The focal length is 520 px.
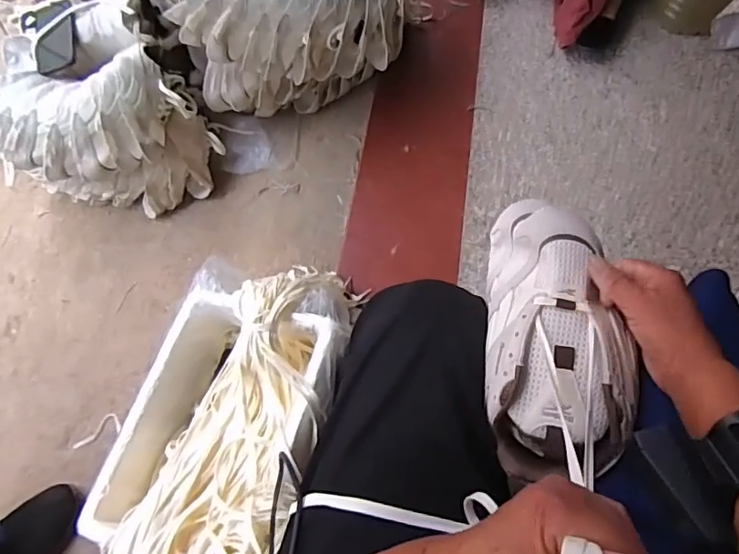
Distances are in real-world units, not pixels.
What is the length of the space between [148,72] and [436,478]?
85.0cm

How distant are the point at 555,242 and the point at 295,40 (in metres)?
0.643

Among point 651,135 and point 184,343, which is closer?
point 184,343

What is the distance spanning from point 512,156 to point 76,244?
0.924 m

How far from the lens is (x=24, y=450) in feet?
3.225

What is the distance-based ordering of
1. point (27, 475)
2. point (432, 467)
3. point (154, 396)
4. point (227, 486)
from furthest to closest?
point (27, 475)
point (154, 396)
point (227, 486)
point (432, 467)

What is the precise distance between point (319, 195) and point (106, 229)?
18.30 inches

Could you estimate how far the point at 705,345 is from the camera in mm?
346

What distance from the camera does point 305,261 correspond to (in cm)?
98.4

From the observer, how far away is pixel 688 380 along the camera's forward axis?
0.345m

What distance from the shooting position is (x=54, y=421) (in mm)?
999

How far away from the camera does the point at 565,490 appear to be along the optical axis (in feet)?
0.835

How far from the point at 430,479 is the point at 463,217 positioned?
2.091 feet

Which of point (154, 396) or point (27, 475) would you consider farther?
point (27, 475)

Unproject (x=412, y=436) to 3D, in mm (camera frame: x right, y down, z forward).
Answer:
(35, 120, 408)

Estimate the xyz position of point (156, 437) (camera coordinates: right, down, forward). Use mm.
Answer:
(-302, 226, 797)

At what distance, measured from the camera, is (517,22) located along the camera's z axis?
3.620 feet

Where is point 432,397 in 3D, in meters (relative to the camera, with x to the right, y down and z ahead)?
(0.051, 0.093, 0.415)

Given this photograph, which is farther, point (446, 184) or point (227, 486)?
point (446, 184)

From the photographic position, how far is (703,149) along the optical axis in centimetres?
93.9

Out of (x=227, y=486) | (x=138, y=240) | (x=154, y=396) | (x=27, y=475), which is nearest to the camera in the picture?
(x=227, y=486)

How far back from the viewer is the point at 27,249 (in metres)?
1.161

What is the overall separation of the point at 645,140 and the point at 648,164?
56mm
